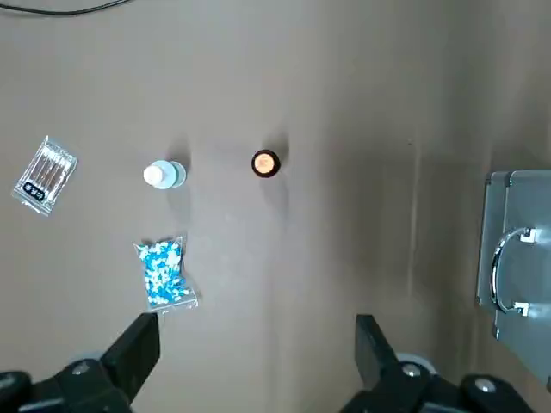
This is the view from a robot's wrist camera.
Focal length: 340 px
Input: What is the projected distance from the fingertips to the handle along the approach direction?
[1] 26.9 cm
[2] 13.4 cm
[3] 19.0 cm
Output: [1] 26.9 cm
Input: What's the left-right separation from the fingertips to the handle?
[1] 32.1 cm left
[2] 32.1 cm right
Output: [2] 32.1 cm right
